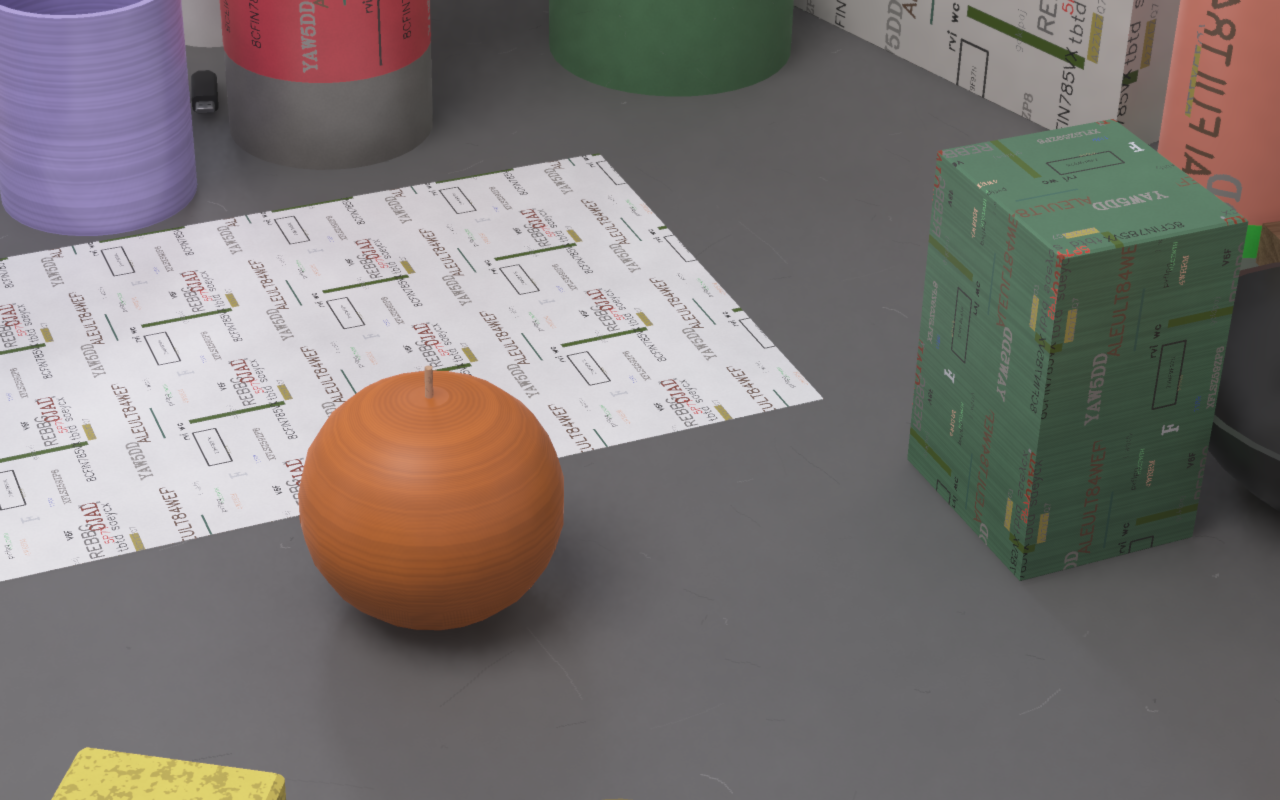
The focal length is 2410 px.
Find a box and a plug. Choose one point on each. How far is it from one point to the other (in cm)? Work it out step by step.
Box: at (1071, 343), depth ≈ 73.3 cm
Plug: at (204, 91), depth ≈ 105.5 cm
Offset across the image ≈ 34.3 cm
Depth offset = 105.5 - 73.3 = 32.2 cm
Distance = sqrt(offset across the image^2 + depth offset^2) = sqrt(34.3^2 + 32.2^2) = 47.0 cm
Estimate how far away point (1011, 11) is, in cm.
105.3
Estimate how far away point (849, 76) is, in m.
1.102
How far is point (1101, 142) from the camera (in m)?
0.779
